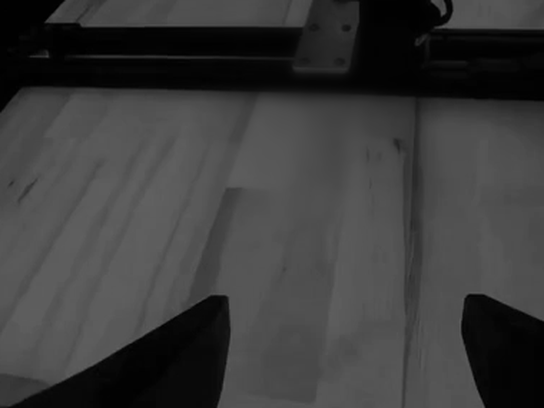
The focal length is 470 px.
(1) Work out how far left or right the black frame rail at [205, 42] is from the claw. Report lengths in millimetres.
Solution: left: 113 mm
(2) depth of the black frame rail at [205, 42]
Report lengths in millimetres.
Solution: 456 mm
